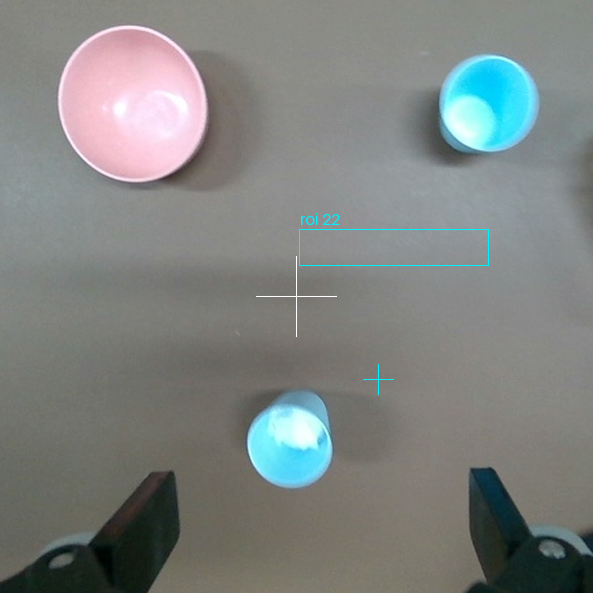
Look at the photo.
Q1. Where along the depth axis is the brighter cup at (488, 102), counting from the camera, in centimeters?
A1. About 47.4 centimeters from the camera.

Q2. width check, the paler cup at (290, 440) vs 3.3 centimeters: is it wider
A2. yes

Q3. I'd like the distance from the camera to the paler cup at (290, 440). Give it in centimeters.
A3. Roughly 50.3 centimeters from the viewpoint.

